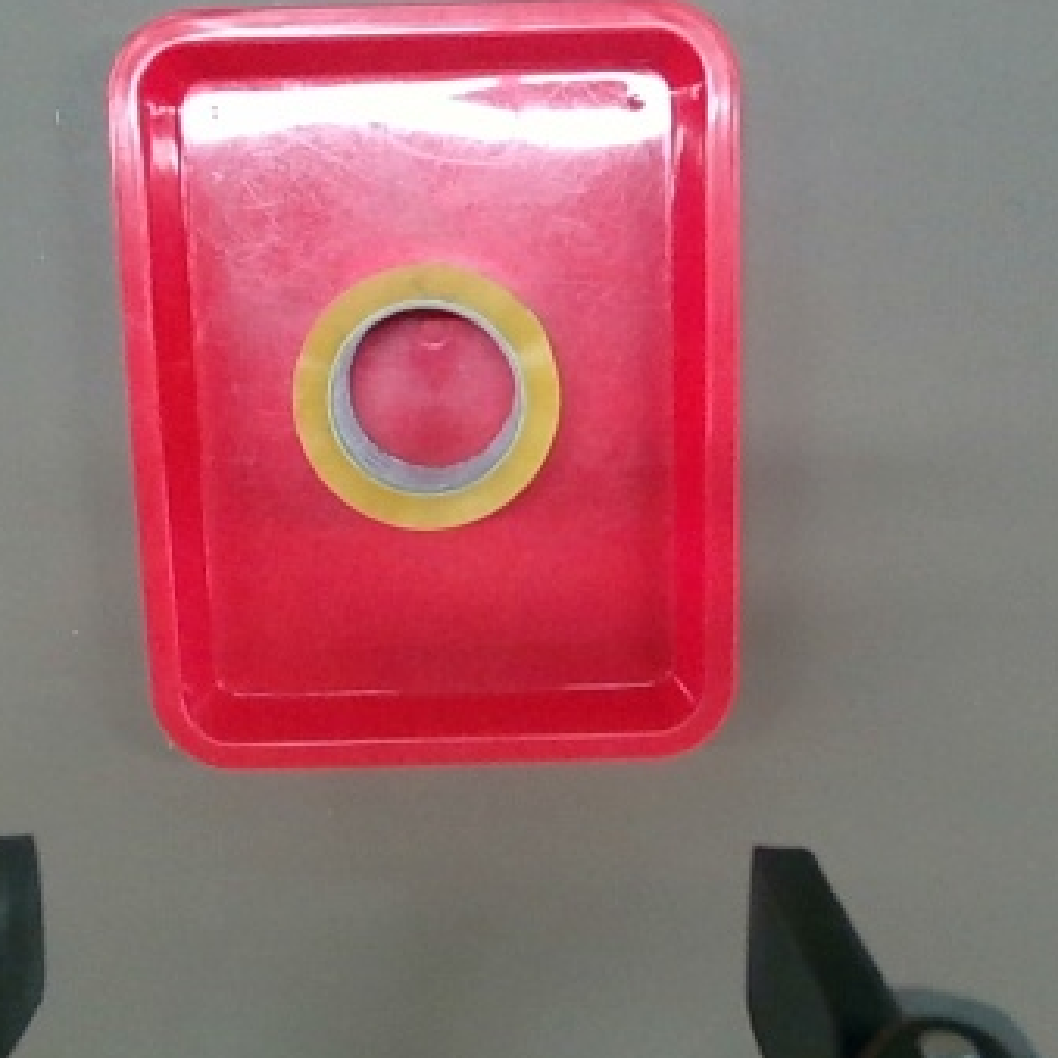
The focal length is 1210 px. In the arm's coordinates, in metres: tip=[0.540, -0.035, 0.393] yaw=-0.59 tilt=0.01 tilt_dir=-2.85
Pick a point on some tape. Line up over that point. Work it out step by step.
Tape: pixel (410, 494)
Where the gripper would land: (460, 460)
Gap right in the picture ≈ -0.021 m
Gap up in the picture ≈ -0.009 m
Picture right, in the arm's axes = (cos(yaw), sin(yaw)) = (cos(-0.59), sin(-0.59)) = (0.831, -0.556)
Picture up, in the arm's axes = (-sin(yaw), cos(yaw)) = (0.556, 0.831)
Move = gap right · picture right + gap up · picture up = -0.021 · (0.831, -0.556) + (-0.009) · (0.556, 0.831) = (-0.022, 0.004) m
Target = tip + move = (0.540, -0.035) + (-0.022, 0.004) = (0.518, -0.031) m
Distance to move = √((-0.022)² + 0.004²) = 0.022 m
Lined up before moving (within 0.02 m)? 0.022 ≥ 0.02, so no
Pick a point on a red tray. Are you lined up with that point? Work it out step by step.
Red tray: pixel (432, 235)
Where the gripper would land: (460, 460)
Gap right in the picture ≈ -0.011 m
Gap up in the picture ≈ 0.101 m
Picture right, in the arm's axes = (cos(yaw), sin(yaw)) = (cos(-0.59), sin(-0.59)) = (0.831, -0.556)
Picture up, in the arm's axes = (-sin(yaw), cos(yaw)) = (0.556, 0.831)
Move = gap right · picture right + gap up · picture up = -0.011 · (0.831, -0.556) + 0.101 · (0.556, 0.831) = (0.047, 0.090) m
Target = tip + move = (0.540, -0.035) + (0.047, 0.090) = (0.587, 0.055) m
Distance to move = √(0.047² + 0.090²) = 0.102 m
Lined up (within 0.02 m)? 0.102 ≥ 0.02, so no
